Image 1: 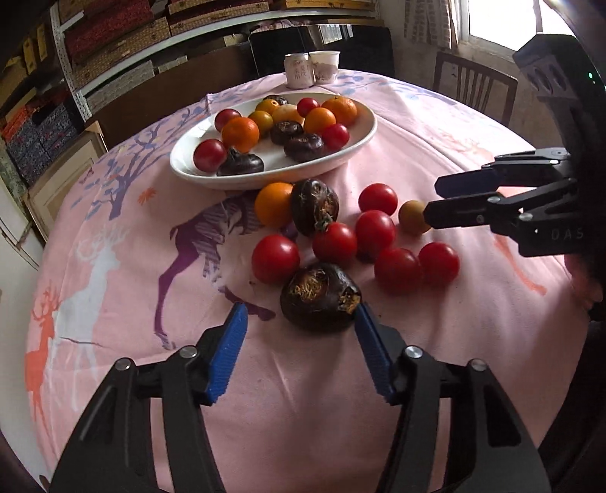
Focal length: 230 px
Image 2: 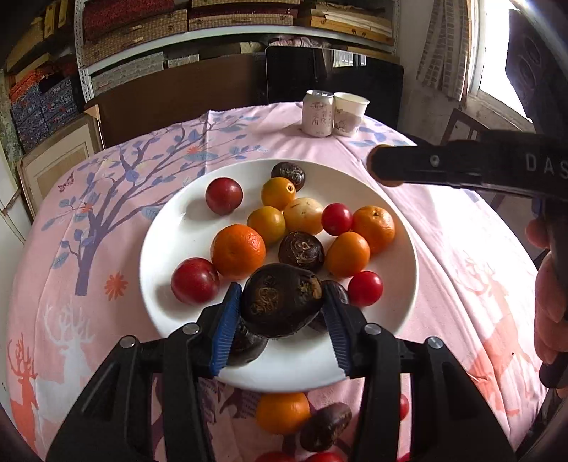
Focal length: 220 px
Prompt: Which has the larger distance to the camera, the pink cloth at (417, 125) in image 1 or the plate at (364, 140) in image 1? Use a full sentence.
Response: Between the plate at (364, 140) in image 1 and the pink cloth at (417, 125) in image 1, the one that lies farther from the camera is the pink cloth.

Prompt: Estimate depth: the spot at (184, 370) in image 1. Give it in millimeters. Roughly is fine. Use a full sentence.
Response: The camera sees the spot at (184, 370) in image 1 at a depth of 62 mm.

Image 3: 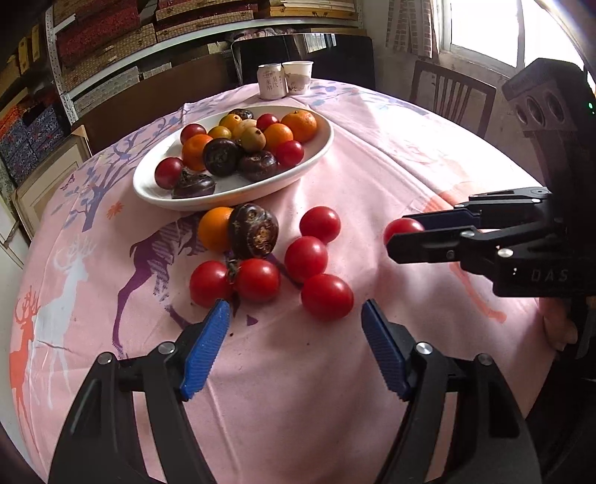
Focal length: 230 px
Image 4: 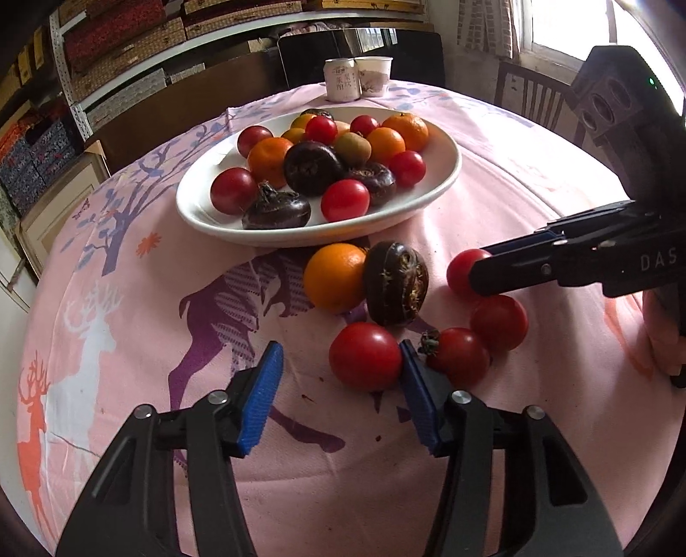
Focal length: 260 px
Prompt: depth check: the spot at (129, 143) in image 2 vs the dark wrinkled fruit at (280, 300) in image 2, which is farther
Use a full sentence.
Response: Of the spot at (129, 143) in image 2 and the dark wrinkled fruit at (280, 300) in image 2, the one sitting further away is the spot at (129, 143) in image 2.

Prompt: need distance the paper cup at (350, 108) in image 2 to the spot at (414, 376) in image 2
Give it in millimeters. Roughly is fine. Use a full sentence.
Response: The paper cup at (350, 108) in image 2 and the spot at (414, 376) in image 2 sit about 433 mm from each other.

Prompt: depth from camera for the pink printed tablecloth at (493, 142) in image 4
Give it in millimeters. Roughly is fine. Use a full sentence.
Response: Relative to the camera, the pink printed tablecloth at (493, 142) in image 4 sits at a depth of 260 mm.

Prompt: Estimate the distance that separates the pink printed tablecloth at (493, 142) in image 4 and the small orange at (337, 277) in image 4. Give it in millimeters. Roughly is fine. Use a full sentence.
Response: The actual distance between the pink printed tablecloth at (493, 142) in image 4 and the small orange at (337, 277) in image 4 is close to 299 mm.

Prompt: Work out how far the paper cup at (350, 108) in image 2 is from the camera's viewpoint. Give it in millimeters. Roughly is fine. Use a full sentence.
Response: The distance from the camera to the paper cup at (350, 108) in image 2 is 361 mm.

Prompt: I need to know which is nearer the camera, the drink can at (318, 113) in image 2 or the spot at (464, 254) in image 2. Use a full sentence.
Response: Of the drink can at (318, 113) in image 2 and the spot at (464, 254) in image 2, the camera is closer to the spot at (464, 254) in image 2.

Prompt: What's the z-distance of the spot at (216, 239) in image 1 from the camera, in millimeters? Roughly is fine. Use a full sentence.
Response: The spot at (216, 239) in image 1 appears at a camera distance of 188 mm.

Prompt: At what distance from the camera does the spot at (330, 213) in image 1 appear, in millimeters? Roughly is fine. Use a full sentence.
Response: The camera depth at the spot at (330, 213) in image 1 is 164 mm.

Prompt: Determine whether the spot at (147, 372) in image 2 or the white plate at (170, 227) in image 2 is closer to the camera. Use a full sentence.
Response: Comparing how far the spot at (147, 372) in image 2 and the white plate at (170, 227) in image 2 are from the camera, the nearer is the spot at (147, 372) in image 2.

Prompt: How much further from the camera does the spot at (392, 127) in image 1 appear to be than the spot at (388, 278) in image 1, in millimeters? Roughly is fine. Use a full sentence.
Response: The additional distance from the camera to the spot at (392, 127) in image 1, beyond the spot at (388, 278) in image 1, is 147 mm.

